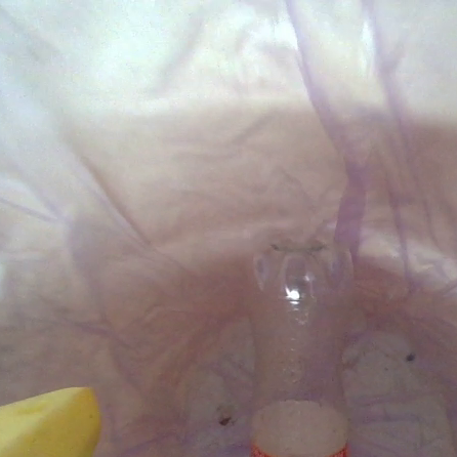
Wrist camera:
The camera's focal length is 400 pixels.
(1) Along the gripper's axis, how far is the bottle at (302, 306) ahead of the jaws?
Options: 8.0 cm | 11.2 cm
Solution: 11.2 cm
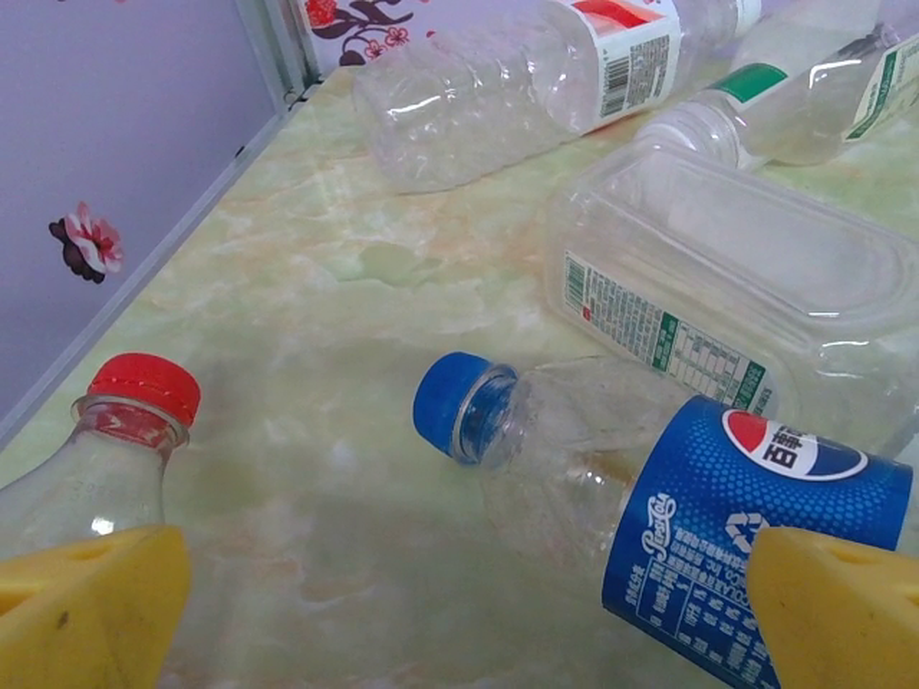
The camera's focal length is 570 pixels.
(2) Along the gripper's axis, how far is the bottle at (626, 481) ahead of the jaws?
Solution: 1.8 cm
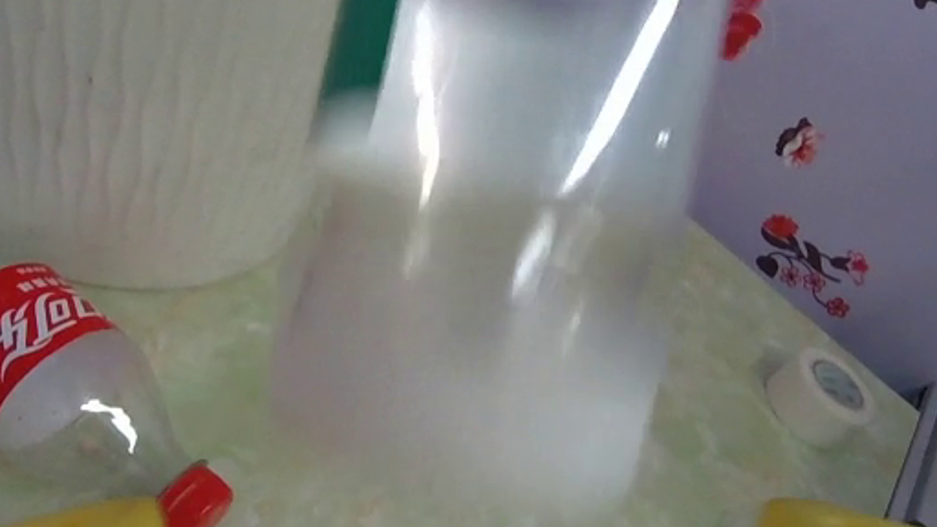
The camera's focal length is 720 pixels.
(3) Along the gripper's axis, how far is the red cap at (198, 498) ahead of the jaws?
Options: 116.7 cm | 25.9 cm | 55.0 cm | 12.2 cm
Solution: 12.2 cm
